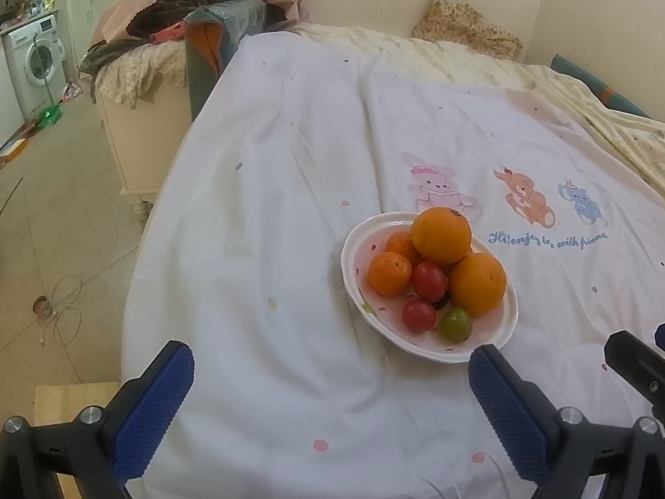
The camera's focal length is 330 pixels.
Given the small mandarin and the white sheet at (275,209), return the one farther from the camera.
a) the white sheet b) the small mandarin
a)
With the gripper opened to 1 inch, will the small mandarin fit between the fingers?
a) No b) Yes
a)
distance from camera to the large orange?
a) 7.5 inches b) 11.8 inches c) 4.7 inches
b)
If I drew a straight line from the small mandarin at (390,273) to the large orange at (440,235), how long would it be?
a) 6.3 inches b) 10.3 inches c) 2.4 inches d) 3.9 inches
c)
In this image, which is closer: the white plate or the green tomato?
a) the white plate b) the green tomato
b)
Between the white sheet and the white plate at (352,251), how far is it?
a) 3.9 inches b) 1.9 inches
a)
